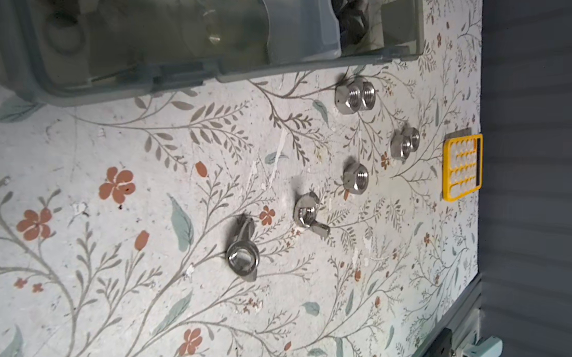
**Depth estimate for the surface at (296, 275), please. Roughly is fine. Say it as you would aloud.**
Twenty-seven centimetres

**what's the real distance the surface at (421, 155) to the surface at (469, 167)
Roughly is fine. Say it as you would aloud.**
Sixteen centimetres

**The surface at (337, 168) is how far from the camera? Roughly is fine. Say it as you would aloud.**
Thirty-one centimetres

**Could you check if the surface at (421, 155) is closer to the camera than 96 centimetres? Write 1 for yes and 0 for no.**
1

